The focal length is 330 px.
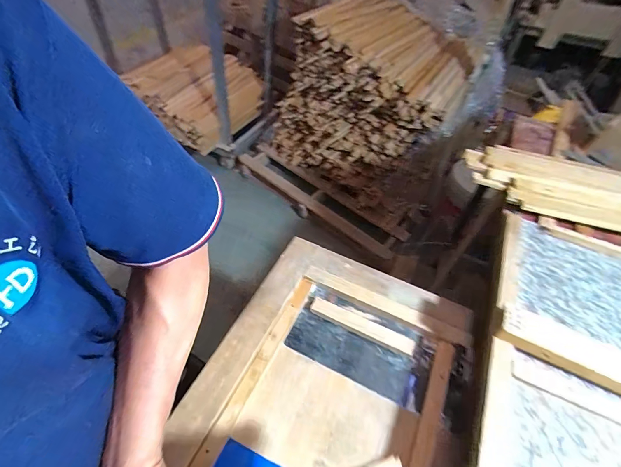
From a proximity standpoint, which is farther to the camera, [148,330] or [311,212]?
[311,212]

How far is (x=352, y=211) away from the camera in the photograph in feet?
6.15

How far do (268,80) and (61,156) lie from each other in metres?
2.26

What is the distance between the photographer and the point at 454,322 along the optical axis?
2.113 feet

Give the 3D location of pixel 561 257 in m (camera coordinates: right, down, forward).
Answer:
(0.519, 0.050, 0.674)

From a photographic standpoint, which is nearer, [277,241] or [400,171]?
[400,171]

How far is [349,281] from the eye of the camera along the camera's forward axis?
691 millimetres

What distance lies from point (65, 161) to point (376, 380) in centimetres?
56.0

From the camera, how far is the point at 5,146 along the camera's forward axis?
16.6cm

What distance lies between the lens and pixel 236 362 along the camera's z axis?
22.56 inches

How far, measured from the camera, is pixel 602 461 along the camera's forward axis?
1.436 ft

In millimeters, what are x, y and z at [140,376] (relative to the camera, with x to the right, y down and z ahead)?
(-167, 140, 320)

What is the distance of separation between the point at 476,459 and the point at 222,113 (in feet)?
6.37

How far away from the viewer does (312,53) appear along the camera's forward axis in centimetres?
151.6

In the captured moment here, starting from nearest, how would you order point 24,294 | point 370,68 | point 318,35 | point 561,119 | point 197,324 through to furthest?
point 24,294, point 197,324, point 561,119, point 370,68, point 318,35

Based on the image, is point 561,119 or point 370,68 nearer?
point 561,119

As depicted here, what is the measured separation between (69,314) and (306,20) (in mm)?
1523

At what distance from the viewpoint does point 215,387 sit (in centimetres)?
54.1

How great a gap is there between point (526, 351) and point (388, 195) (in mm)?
1228

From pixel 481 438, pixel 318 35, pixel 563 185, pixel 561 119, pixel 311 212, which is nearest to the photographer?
pixel 481 438

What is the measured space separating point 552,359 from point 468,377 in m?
0.14

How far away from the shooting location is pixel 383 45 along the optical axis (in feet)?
5.15

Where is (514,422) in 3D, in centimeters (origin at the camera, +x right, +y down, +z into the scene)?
(28.9, 26.7, 46.1)
